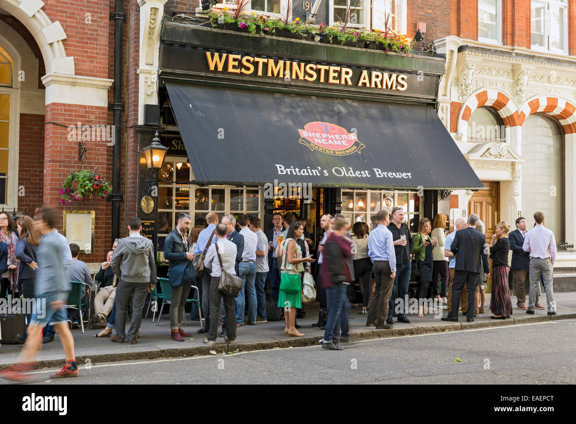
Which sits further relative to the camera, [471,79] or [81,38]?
[471,79]

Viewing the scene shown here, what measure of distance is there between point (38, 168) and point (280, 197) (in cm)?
515

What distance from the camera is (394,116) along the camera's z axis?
44.9 ft

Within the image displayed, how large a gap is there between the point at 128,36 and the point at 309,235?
5.17 meters

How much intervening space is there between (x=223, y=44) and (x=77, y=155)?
3.48 m

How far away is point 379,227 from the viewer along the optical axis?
1005 cm

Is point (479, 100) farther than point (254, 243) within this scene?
Yes

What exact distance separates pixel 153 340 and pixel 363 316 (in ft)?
14.6

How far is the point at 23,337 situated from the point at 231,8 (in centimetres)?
718

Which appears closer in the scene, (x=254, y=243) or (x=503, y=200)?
(x=254, y=243)

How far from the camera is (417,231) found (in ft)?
47.8

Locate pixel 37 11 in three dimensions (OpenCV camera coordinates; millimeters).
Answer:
(-4441, -3556, 10742)

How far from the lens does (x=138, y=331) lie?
919 centimetres

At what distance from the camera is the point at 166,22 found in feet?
36.7

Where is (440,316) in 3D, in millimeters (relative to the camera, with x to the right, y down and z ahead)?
(2964, 2028, 11781)

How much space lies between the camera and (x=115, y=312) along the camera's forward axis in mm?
9227

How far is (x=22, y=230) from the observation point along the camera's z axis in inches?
346

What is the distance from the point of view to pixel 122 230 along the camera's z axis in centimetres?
1146

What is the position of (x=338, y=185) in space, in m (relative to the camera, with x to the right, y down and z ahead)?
(0.97, -0.50, 11.67)

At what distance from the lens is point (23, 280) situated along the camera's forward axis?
8.98 m
